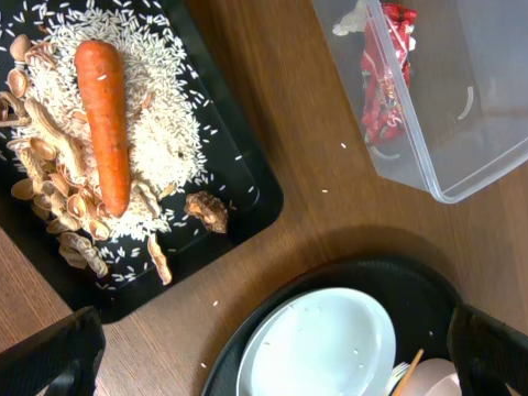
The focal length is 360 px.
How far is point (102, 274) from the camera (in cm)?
30.0
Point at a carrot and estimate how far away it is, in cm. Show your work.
Position in the image: (98, 58)
Endpoints: (95, 40), (124, 213)
Size in the image = √((124 - 95)² + (213 - 40)²) = 175 px
Real size ≈ 12.8 cm
Distance from the camera = focal length × real size / size in the image = 360 × 12.8 / 175 = 26.3 cm
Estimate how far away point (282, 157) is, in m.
0.34
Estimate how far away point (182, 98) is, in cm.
29.6
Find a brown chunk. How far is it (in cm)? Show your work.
Position in the image: (206, 208)
Endpoints: (188, 195), (226, 223)
Size in the image = √((226 - 188)² + (223 - 195)²) = 47 px
Real size ≈ 4.1 cm
Distance from the camera = focal length × real size / size in the image = 360 × 4.1 / 47 = 31.4 cm
